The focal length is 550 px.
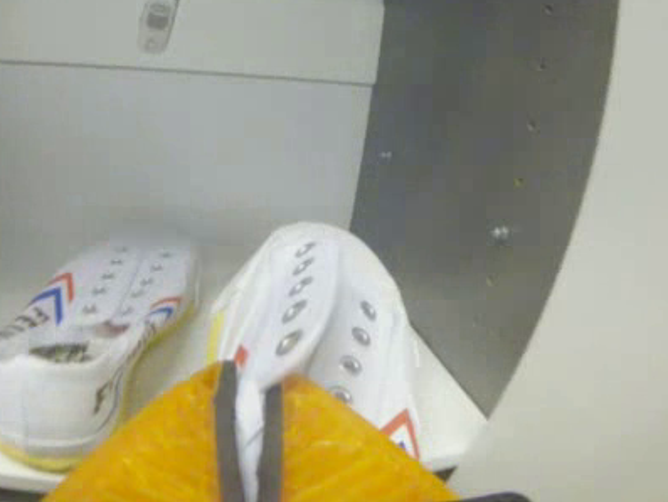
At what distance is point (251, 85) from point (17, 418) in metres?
0.325

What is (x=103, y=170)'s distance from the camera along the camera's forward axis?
0.407m

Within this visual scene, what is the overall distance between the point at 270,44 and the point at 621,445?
382 mm

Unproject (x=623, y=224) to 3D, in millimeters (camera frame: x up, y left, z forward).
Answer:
(6, -110, 190)

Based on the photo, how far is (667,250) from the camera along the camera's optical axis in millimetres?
170

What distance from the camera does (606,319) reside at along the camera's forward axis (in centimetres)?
19.9

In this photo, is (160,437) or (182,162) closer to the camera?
(160,437)

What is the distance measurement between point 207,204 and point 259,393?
33.4cm

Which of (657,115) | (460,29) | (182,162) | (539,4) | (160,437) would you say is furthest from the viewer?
(182,162)

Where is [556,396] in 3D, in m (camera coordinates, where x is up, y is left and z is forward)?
(-0.078, -0.099, 0.225)

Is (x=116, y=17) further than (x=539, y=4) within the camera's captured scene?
Yes

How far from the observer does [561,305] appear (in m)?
0.226

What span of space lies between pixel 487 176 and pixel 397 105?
0.133 metres

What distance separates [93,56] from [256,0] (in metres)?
0.136

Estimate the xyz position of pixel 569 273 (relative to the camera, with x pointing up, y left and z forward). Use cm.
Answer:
(-1.5, -10.0, 22.1)

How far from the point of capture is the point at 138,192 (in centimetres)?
42.5

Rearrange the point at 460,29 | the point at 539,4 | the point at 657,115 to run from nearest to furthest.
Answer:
1. the point at 657,115
2. the point at 539,4
3. the point at 460,29

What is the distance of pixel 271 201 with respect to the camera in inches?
18.25

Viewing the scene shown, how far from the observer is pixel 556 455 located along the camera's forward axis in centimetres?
22.1

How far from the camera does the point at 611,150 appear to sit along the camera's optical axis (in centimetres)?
19.3

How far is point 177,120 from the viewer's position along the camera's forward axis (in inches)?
15.92

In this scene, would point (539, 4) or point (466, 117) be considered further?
point (466, 117)

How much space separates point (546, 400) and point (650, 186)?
0.118 metres
